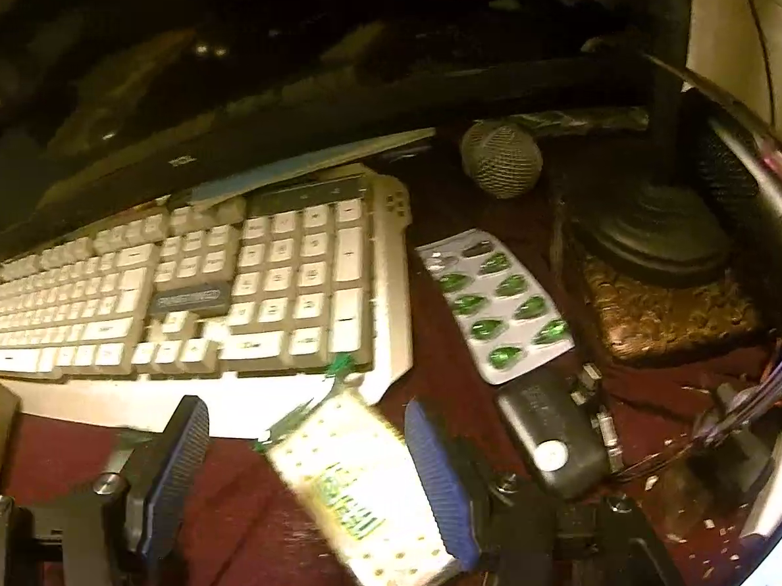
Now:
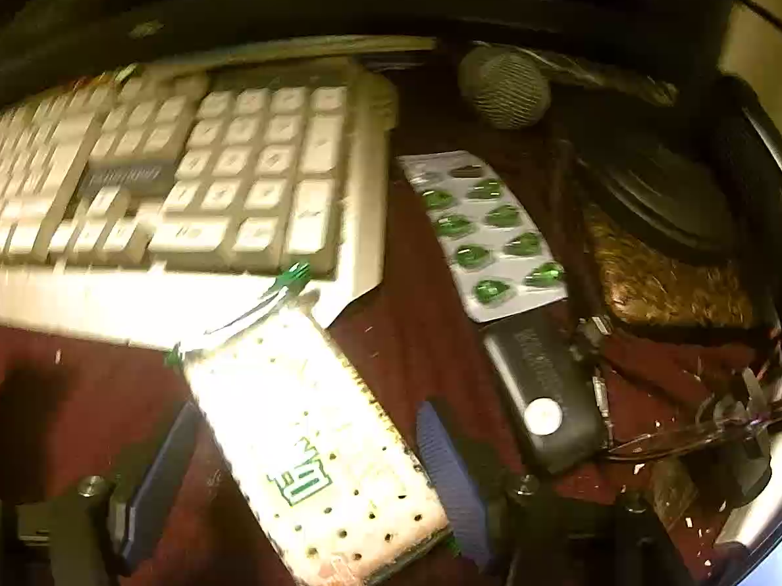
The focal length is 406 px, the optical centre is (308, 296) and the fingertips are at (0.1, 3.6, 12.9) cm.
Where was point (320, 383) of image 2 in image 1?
[371, 446]
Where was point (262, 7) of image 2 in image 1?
[280, 130]
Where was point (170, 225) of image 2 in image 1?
[235, 341]
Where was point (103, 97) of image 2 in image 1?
[156, 227]
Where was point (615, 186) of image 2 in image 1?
[605, 237]
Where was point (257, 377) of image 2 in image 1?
[323, 449]
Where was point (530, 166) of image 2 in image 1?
[535, 229]
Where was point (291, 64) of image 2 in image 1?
[314, 179]
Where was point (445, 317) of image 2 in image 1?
[467, 386]
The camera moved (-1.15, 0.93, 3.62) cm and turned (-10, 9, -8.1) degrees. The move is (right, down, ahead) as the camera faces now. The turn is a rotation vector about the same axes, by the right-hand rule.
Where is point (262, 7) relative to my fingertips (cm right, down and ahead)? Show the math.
Match in image 1: (280, 130)
Lens distortion: too large to triangulate
Estimated depth ≈ 18.2 cm
Right of the camera ≈ -2.6 cm
Down from the camera ≈ -16.1 cm
Offset = (right, down, depth) − fingertips = (-2.6, -16.1, 18.2) − (0.1, 3.6, 12.9) = (-2.7, -19.7, 5.3) cm
Would closing now pinch that exact spot? no
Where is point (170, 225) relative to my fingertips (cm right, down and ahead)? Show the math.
Match in image 1: (235, 341)
Lens distortion: too large to triangulate
Estimated depth ≈ 15.9 cm
Right of the camera ≈ -5.7 cm
Down from the camera ≈ -2.9 cm
Offset = (right, down, depth) − fingertips = (-5.7, -2.9, 15.9) − (0.1, 3.6, 12.9) = (-5.8, -6.5, 3.0) cm
Would closing now pinch that exact spot? no
